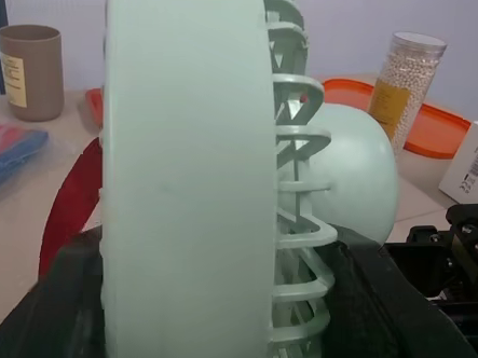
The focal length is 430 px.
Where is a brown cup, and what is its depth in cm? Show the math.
Location: (43, 76)
Edges: (3, 74), (62, 71)
Apparent span = √((62 - 3)² + (74 - 71)²) = 59 px
Real span ≈ 7.2 cm
Distance = focal length × real span / apparent span = 430 × 7.2 / 59 = 52.5 cm
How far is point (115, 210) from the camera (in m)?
0.059
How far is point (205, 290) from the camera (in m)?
0.062
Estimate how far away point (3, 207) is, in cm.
40.1
